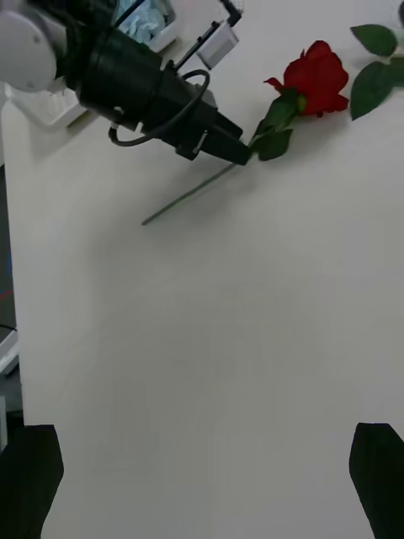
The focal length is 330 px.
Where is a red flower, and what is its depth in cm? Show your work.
Position in the image: (320, 76)
Edge pixels: (295, 61), (334, 110)
Span in the image = √((334 − 295)² + (110 − 61)²) = 63 px
Physical span ≈ 7.3 cm
Distance from the camera = focal length × physical span / span in the image = 330 × 7.3 / 63 = 38.2 cm
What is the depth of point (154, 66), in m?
0.339
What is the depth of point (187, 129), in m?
0.356
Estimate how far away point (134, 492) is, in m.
0.326
